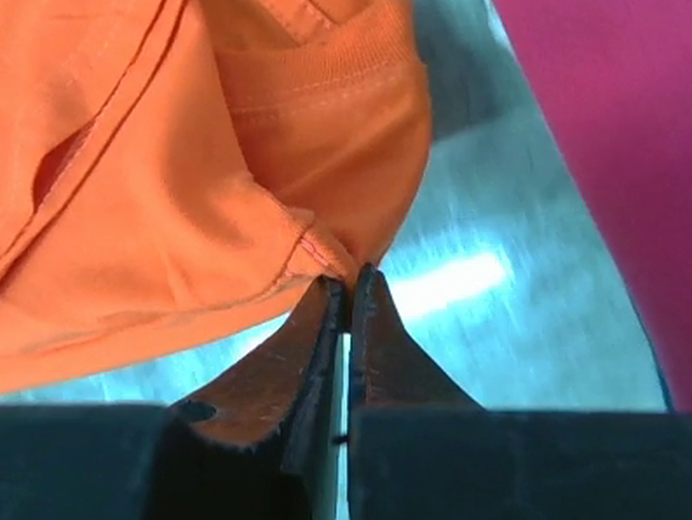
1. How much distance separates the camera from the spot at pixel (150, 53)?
It's 19.3 cm away.
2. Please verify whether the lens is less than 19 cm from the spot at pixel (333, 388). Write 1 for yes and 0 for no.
1
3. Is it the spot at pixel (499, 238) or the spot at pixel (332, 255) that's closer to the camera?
That would be the spot at pixel (332, 255).
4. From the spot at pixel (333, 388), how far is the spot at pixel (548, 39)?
Roughly 12.8 cm in a straight line.
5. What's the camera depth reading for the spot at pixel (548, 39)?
That's 17.5 cm.
